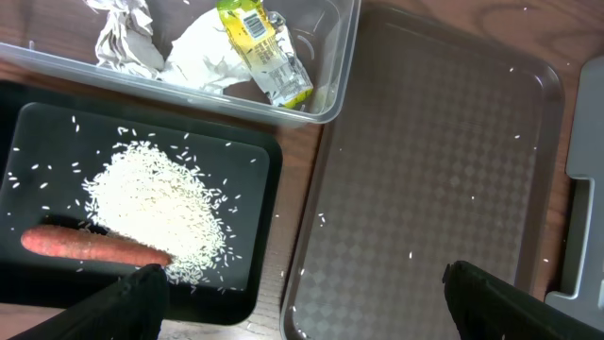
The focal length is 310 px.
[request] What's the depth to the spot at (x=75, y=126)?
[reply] Around 30.6 centimeters
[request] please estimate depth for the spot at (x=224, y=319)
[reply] Around 31.5 centimeters
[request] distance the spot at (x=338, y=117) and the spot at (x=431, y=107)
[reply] Around 12.0 centimeters
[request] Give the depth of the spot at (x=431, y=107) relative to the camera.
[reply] Around 37.4 centimeters
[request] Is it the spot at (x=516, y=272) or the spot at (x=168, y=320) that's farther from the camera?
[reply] The spot at (x=516, y=272)
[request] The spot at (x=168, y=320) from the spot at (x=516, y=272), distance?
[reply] Around 41.4 centimeters
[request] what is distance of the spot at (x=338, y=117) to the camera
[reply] Around 35.3 centimeters
